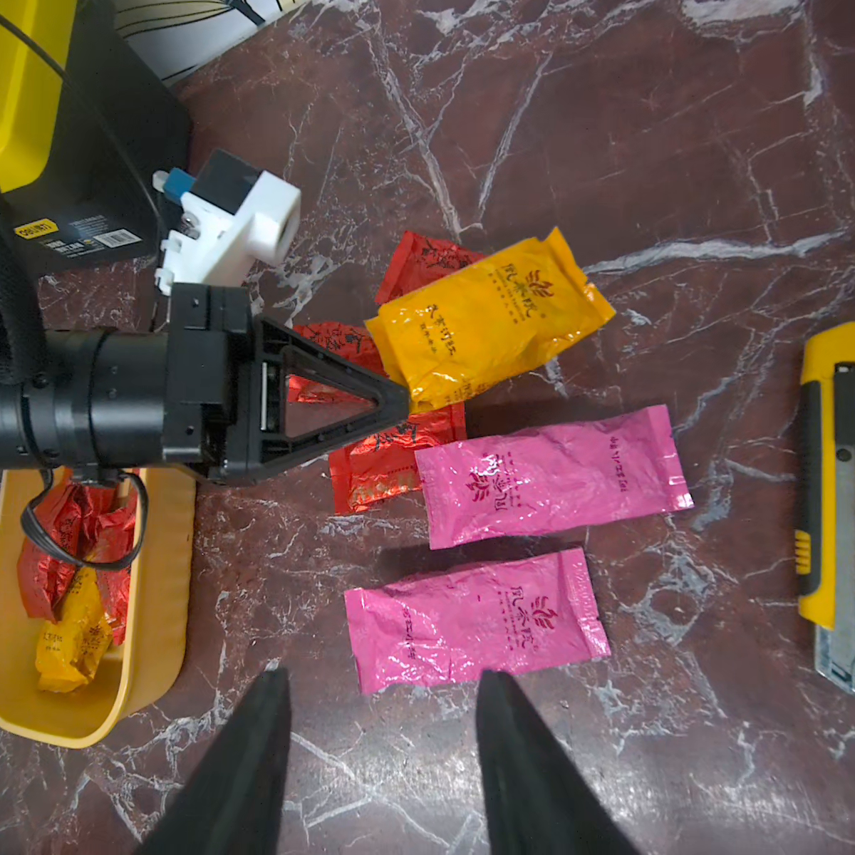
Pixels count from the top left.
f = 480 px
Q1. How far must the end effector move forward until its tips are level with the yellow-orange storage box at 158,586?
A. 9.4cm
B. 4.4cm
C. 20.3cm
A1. C

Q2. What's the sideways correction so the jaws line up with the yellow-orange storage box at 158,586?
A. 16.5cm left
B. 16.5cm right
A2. A

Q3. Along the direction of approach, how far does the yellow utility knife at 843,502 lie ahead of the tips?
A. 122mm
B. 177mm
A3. A

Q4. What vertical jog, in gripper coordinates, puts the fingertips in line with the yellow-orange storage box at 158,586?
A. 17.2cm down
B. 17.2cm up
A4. A

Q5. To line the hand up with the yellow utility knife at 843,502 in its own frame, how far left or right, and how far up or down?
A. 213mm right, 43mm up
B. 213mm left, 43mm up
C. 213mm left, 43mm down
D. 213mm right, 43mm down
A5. D

